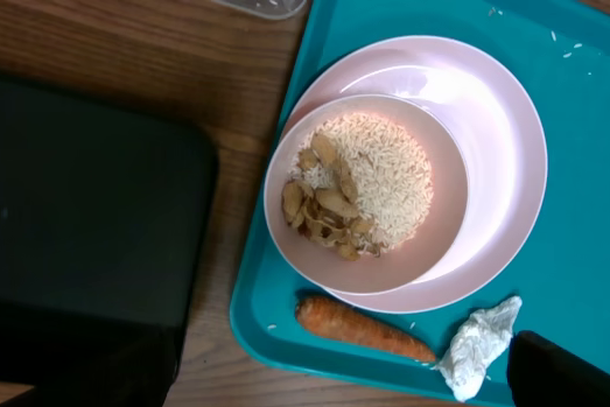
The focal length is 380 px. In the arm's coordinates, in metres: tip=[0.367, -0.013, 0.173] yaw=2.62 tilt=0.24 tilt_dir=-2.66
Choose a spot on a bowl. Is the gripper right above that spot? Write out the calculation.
Bowl: at (446, 247)
Where the gripper would land: (310, 207)
Error right in the picture: about 0.082 m
Error up in the picture: about -0.023 m
Picture right, in the arm's axes = (cos(yaw), sin(yaw)) = (cos(2.62), sin(2.62)) = (-0.867, 0.498)
Picture up, in the arm's axes = (-sin(yaw), cos(yaw)) = (-0.498, -0.867)
Move = error right * picture right + error up * picture up = 0.082 * (-0.867, 0.498) + (-0.023) * (-0.498, -0.867) = (-0.060, 0.061) m
New position = tip + move = (0.367, -0.013) + (-0.060, 0.061) = (0.307, 0.048) m
Distance to move = sqrt((-0.060)^2 + 0.061^2) = 0.086 m
Lined up (within 0.02 m)? 0.086 >= 0.02, so no
